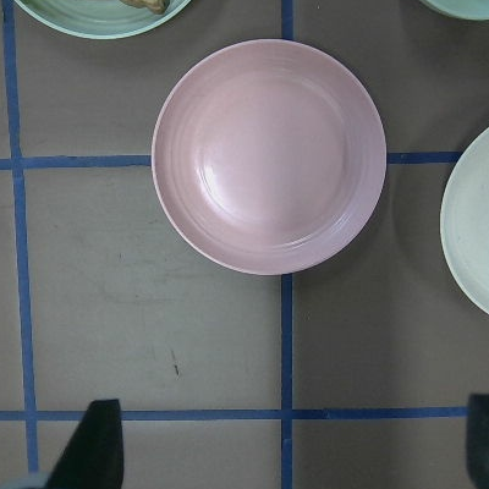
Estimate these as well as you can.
[INFO] required vertical gripper shift to the pink plate @ [269, 154], wrist frame: up by 6.6 cm
[INFO] the pink plate @ [269, 154] offset from the jaw tips along pointing direction: 35.7 cm
